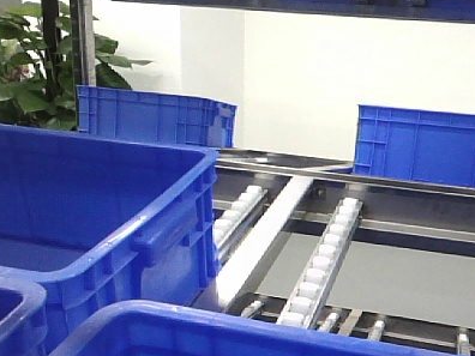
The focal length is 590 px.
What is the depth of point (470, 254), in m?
1.034
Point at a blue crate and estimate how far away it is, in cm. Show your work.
Location: (120, 114)
Opposite edges: (79, 110), (233, 125)
Span in the image = √((233 − 79)² + (125 − 110)²) = 155 px
Physical span ≈ 49.0 cm
Distance = focal length × physical span ÷ span in the image = 590 × 49.0 ÷ 155 = 186.5 cm
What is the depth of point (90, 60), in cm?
209.0
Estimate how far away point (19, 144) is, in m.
0.770
